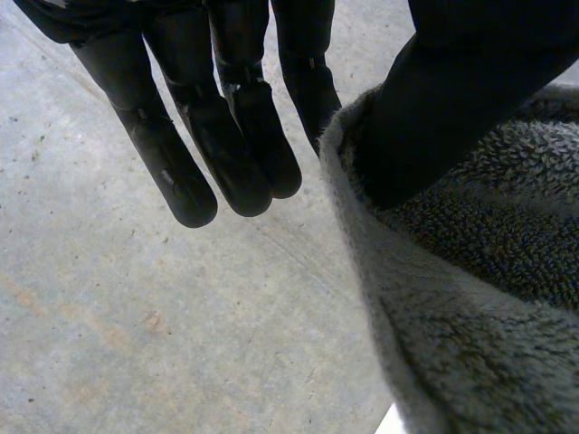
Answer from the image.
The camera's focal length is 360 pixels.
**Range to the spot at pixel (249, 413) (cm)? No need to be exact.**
58 centimetres

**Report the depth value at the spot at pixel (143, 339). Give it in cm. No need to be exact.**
58 centimetres

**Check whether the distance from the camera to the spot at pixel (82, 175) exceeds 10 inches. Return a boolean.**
true

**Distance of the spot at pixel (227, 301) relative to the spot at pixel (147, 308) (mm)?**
135 millimetres

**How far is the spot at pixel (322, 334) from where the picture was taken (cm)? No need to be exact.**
63 centimetres

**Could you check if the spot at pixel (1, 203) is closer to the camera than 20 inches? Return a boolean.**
false

